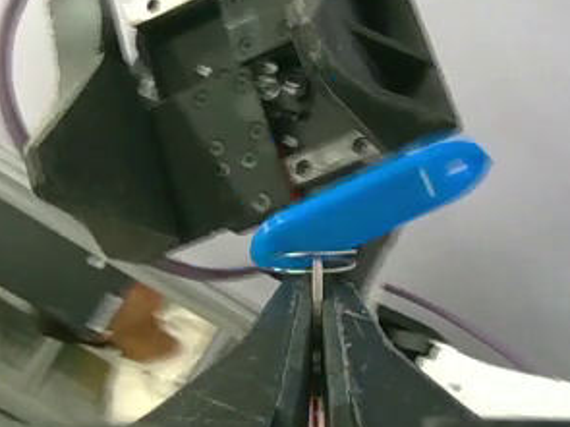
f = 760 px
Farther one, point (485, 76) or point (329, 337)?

Point (485, 76)

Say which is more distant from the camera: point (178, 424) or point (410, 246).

Point (410, 246)

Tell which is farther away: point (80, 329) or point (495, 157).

Point (80, 329)

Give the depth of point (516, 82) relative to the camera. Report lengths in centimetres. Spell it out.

Sixty-seven centimetres

